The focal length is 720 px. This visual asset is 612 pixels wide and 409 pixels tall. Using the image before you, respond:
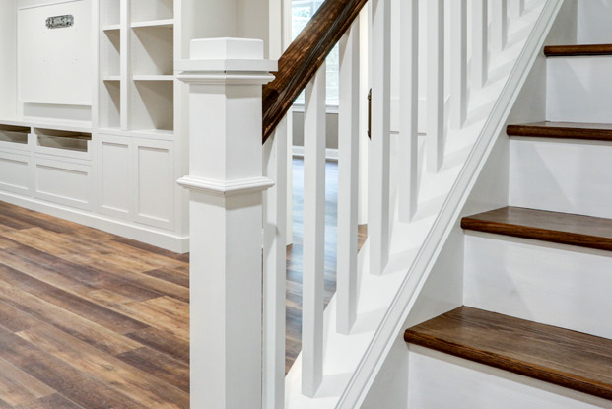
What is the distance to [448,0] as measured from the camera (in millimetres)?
1826

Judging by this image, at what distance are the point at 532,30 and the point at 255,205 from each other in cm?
101

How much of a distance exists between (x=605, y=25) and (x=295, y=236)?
140 inches

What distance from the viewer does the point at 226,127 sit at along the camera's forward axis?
1.17 m

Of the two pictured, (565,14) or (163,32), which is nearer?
(565,14)

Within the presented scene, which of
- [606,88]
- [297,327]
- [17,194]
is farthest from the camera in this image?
[17,194]

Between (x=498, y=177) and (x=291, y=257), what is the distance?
117 inches

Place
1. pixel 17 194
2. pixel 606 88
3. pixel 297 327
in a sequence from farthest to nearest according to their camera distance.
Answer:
pixel 17 194
pixel 297 327
pixel 606 88

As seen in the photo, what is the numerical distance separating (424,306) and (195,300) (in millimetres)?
511

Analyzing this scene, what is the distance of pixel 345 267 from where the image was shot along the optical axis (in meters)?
1.49

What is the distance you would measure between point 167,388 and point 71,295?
4.13 feet

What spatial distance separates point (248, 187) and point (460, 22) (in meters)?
0.80

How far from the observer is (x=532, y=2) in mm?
1964

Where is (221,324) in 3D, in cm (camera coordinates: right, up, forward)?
(-15, -20, 124)

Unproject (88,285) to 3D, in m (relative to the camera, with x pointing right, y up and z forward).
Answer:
(-1.17, -0.42, 3.85)

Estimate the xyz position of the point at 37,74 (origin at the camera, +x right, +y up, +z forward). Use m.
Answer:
(-2.41, 1.16, 6.13)

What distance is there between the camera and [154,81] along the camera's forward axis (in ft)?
16.9

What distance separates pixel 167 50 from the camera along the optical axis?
521cm

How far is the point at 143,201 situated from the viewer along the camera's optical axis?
4.86m

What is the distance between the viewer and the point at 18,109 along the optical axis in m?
6.41

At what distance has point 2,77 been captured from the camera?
6.33 meters

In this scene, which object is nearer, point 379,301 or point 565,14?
point 379,301
